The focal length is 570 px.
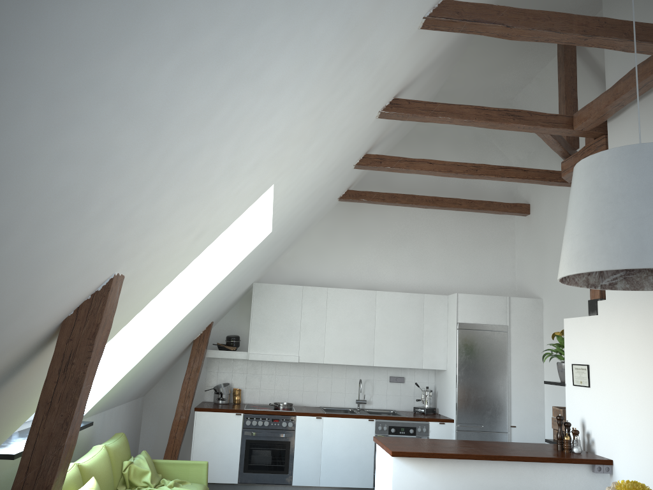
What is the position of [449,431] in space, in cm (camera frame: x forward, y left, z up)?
(643, -140, -212)

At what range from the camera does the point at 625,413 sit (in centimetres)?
411

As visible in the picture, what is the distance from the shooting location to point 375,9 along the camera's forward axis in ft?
7.91

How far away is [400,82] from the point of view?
4.27 metres

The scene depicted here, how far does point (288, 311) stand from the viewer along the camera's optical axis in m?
6.77

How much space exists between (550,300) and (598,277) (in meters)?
4.19

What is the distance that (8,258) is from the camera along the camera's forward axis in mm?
1532

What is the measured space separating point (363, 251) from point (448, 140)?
201 cm

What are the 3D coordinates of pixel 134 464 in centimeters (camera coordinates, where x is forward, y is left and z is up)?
(442, 150, -171)

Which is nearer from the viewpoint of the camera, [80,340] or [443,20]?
[80,340]

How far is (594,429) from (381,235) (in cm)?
372

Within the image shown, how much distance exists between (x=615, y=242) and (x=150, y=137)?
172cm

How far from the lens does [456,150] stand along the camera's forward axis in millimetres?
7862

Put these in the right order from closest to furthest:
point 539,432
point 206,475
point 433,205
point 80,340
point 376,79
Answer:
point 80,340
point 376,79
point 206,475
point 539,432
point 433,205

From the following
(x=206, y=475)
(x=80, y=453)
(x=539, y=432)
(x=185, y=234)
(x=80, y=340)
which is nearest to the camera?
(x=80, y=340)

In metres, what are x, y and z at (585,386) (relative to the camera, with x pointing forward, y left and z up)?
(4.63, -2.12, -1.16)

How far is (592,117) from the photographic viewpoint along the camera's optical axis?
4402 mm

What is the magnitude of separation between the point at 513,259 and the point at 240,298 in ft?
12.1

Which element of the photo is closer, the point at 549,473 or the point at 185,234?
the point at 185,234

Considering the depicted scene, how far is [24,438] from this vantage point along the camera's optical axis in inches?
140

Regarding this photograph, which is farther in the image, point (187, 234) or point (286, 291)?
point (286, 291)

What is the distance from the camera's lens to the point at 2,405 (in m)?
2.52

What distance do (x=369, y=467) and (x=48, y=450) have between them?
15.3 feet
